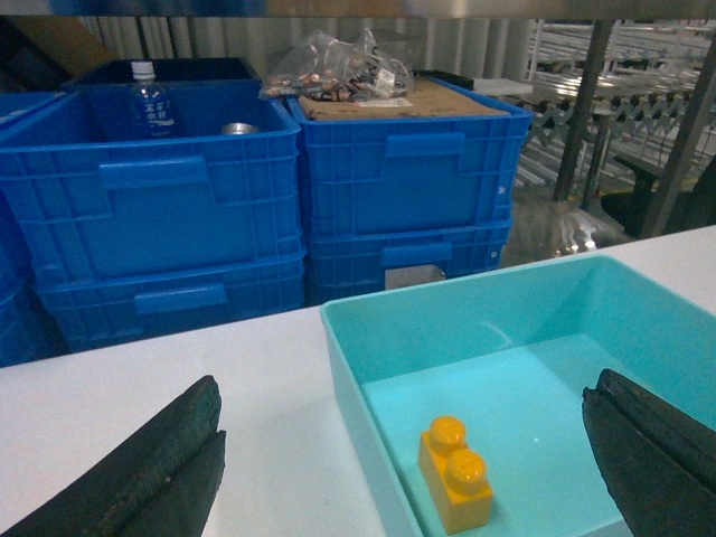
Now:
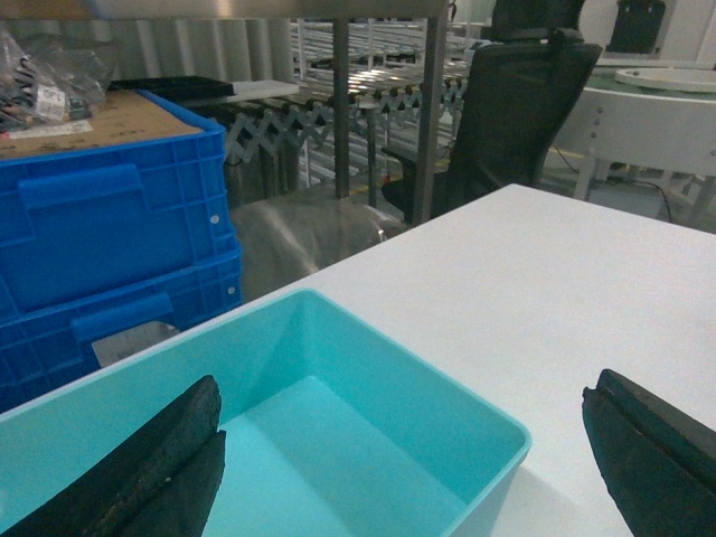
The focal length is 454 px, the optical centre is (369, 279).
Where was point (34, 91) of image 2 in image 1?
[376, 72]
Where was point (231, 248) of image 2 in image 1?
[504, 218]
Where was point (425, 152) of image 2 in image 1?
[675, 166]
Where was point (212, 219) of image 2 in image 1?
[499, 189]
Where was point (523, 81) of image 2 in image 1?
out of view
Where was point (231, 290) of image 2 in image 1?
[493, 254]
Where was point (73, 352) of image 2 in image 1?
[373, 274]
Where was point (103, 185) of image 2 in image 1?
[439, 146]
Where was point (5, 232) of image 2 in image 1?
[366, 172]
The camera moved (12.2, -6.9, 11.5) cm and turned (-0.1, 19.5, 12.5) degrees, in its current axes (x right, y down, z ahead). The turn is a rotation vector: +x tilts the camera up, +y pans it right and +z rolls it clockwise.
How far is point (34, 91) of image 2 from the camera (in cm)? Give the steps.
Match in image 1: (376, 72)
Lens distortion: small
Without the rotation = (376, 72) rotated by (0.1, -19.5, -12.5) degrees = (167, 77)
Disparity in x = 167 - 34 = 133 px
Pixels from centre = 167 - 369 = -202 px
Depth = (focal length * move right - pixels from centre * move ahead) / disparity = (454 * 12.2 - (-202) * 11.5) / 133 = (5538.8 - (-2323)) / 133 = 7861.8 / 133 = 59.1 cm
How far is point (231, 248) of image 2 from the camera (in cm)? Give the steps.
Match in image 1: (504, 218)
Lens distortion: small
Without the rotation = (504, 218) rotated by (0.1, -19.5, -12.5) degrees = (331, 209)
Disparity in x = 331 - 231 = 100 px
Pixels from centre = 331 - 369 = -38 px
Depth = (focal length * move right - pixels from centre * move ahead) / disparity = (454 * 12.2 - (-38) * 11.5) / 100 = (5538.8 - (-437)) / 100 = 5975.8 / 100 = 59.8 cm
